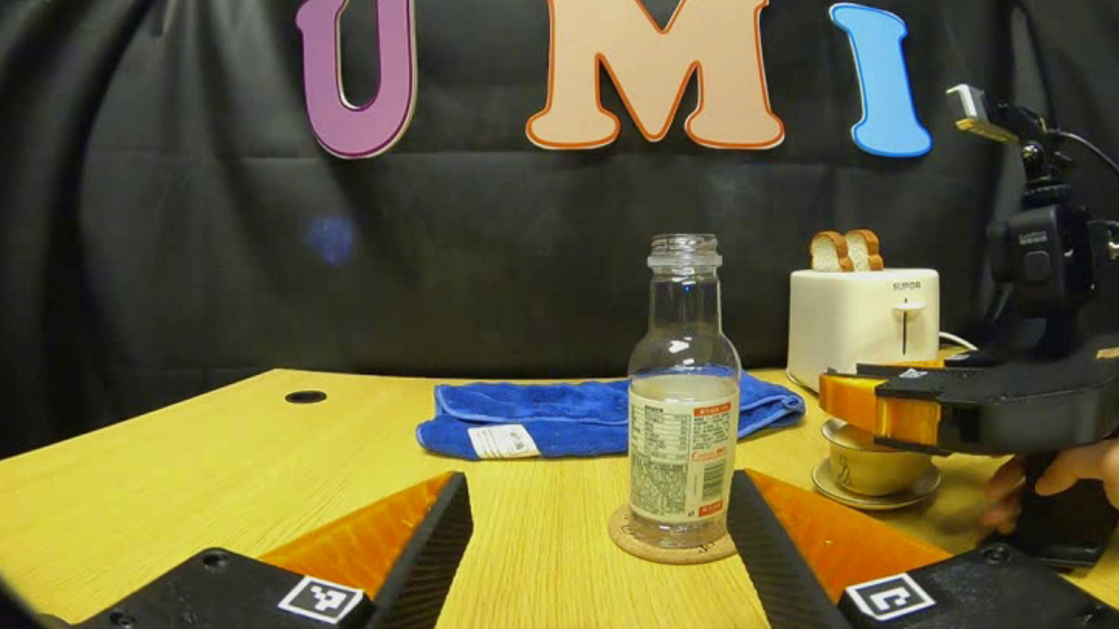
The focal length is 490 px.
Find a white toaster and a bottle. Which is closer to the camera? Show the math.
White toaster: pixel (865, 312), depth ≈ 42.5 cm
Bottle: pixel (685, 366), depth ≈ 22.9 cm
Compare the depths: 22.9 < 42.5
Closer to the camera: bottle
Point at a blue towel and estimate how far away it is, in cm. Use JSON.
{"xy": [569, 415], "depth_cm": 42.1}
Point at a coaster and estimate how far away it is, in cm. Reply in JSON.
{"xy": [713, 552], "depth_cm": 22.6}
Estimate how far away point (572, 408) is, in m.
0.438
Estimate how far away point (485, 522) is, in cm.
27.1
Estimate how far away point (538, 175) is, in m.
0.578
